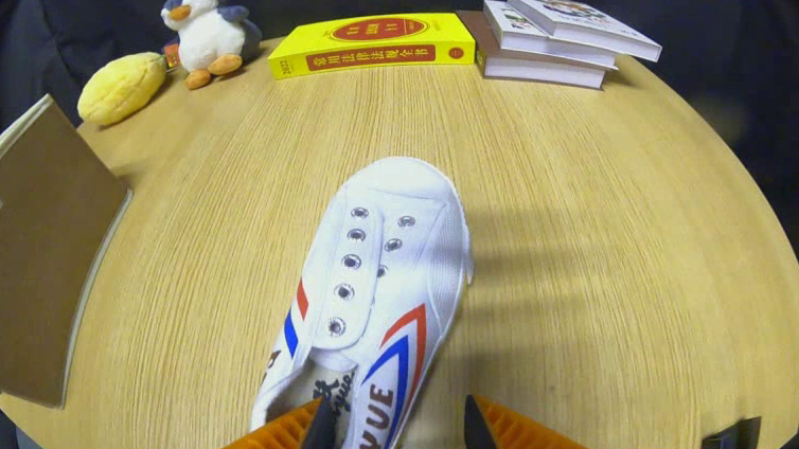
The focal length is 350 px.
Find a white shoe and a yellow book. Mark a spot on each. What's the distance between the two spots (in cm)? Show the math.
White shoe: pixel (373, 315), depth ≈ 15.8 cm
Yellow book: pixel (373, 45), depth ≈ 33.5 cm
Offset in the image plane ≈ 32.7 cm
Depth offset = 33.5 - 15.8 = 17.7 cm
Distance = √(offset in the image plane² + depth offset²) = √(32.7² + 17.7²) = 37.2 cm
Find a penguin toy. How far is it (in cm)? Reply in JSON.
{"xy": [209, 34], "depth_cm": 34.6}
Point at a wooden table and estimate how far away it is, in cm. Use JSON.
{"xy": [606, 293], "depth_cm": 19.8}
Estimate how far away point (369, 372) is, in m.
0.145
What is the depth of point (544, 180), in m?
0.252
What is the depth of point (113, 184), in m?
0.254
